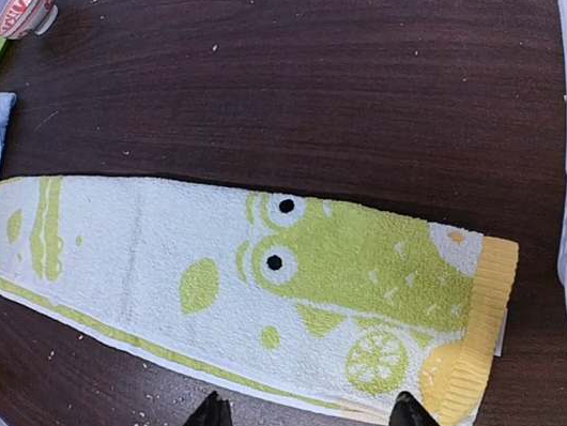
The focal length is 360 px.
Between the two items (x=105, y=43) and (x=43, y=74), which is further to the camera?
(x=43, y=74)

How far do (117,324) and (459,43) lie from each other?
1.042ft

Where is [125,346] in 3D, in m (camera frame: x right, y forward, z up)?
(-0.119, 0.242, -0.099)

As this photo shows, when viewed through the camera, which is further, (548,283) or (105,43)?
(105,43)

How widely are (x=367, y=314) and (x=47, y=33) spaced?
1.754 ft

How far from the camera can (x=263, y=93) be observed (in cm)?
24.9

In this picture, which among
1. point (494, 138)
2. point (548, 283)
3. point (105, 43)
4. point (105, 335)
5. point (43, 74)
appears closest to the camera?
point (548, 283)

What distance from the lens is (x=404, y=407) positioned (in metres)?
0.078

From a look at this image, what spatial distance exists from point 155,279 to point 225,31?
0.205 meters

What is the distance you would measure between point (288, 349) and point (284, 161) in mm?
117

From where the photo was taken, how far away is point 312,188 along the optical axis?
223 mm

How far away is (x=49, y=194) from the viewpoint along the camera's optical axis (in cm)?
29.5

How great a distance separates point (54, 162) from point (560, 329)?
441 mm

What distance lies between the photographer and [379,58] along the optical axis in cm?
22.6

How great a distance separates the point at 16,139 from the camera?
36.2 centimetres

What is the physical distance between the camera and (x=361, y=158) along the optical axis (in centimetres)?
21.7

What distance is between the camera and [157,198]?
9.82 inches

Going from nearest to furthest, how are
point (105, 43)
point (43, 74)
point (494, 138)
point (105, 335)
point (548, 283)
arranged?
point (548, 283)
point (494, 138)
point (105, 335)
point (105, 43)
point (43, 74)

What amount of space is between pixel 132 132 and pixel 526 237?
0.301 metres

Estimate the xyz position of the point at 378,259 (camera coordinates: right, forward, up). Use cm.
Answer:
(5.0, 18.5, -2.4)

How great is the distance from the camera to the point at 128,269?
24.9cm

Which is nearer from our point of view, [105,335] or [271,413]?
[271,413]

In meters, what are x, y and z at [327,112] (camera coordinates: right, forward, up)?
(0.029, 0.230, 0.065)
